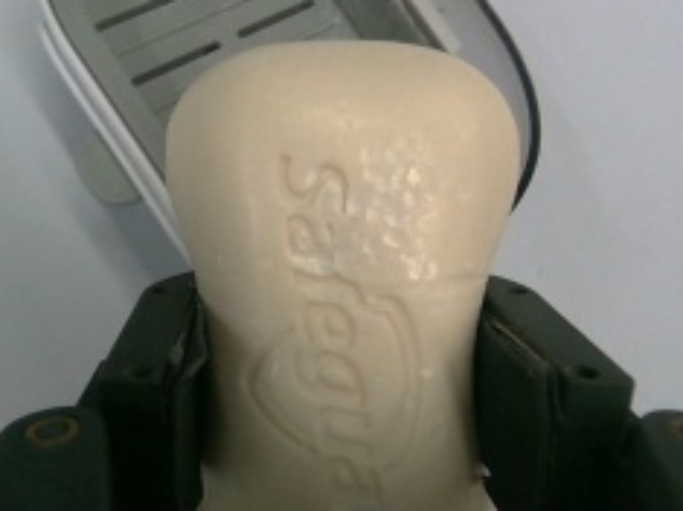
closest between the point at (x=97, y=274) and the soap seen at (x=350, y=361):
soap seen at (x=350, y=361)
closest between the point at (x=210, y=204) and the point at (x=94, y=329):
point at (x=210, y=204)
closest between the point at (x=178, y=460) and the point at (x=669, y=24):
point at (x=178, y=460)
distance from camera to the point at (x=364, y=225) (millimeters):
78
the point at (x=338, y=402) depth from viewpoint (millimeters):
79
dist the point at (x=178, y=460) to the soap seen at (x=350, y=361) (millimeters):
24
